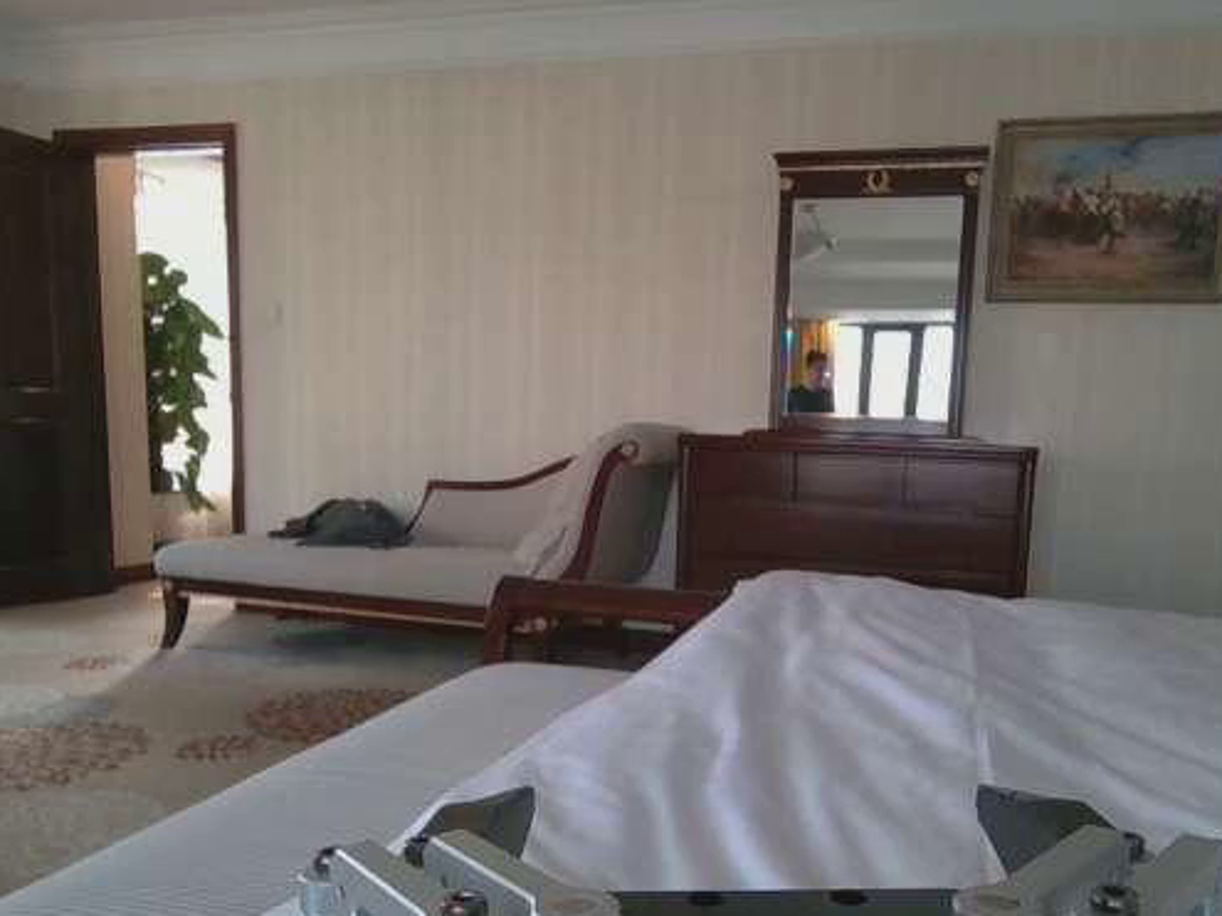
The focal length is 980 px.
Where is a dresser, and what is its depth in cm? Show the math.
Pixel: (917, 509)
Opposite edges: (680, 508), (1031, 516)
Span in pixels = sqrt((1031 - 680)^2 + (516 - 508)^2) = 351 px
Actual span ≈ 112.3 cm
Distance from the camera = focal length * actual span / span in pixels = 980 * 112.3 / 351 = 313.5 cm
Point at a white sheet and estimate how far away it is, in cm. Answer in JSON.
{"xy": [808, 744], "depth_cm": 80.9}
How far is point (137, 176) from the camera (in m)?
4.433
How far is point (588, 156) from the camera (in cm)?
366.0
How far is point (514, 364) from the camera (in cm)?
383.5
